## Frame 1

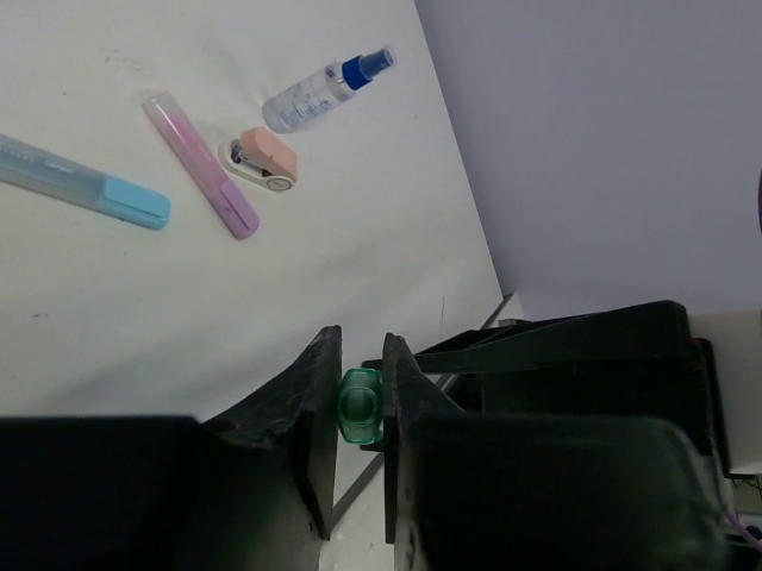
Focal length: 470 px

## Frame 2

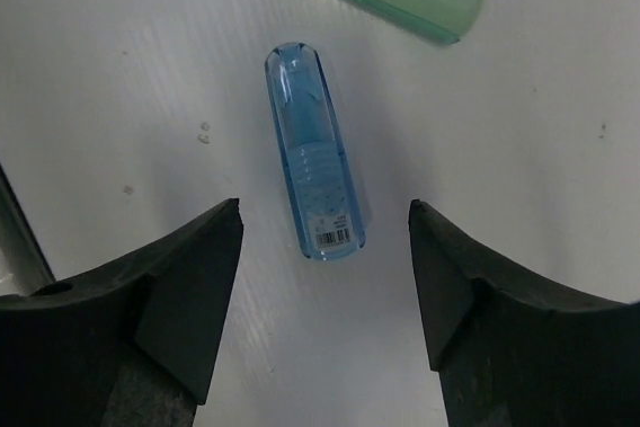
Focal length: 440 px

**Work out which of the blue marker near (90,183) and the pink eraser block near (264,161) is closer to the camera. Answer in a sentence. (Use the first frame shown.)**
That's the blue marker.

